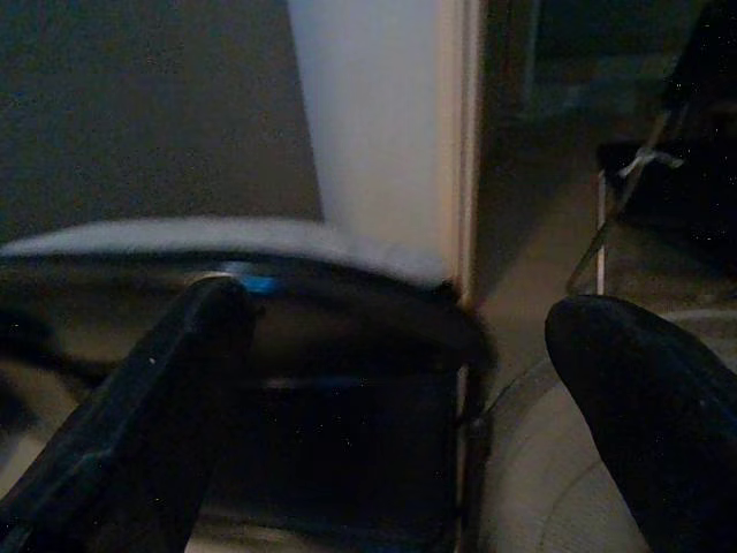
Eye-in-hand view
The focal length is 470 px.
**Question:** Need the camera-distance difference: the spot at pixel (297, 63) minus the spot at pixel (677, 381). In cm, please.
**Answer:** Just about 80.0 cm.

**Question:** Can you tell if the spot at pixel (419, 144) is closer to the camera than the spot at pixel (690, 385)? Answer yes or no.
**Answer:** no

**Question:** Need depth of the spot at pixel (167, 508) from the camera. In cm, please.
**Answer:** It's 6.4 cm away.

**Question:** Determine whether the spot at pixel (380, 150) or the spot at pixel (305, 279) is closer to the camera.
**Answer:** Should be the spot at pixel (305, 279).

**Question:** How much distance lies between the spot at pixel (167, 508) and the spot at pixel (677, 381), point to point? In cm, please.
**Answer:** Looks like 7.4 cm.

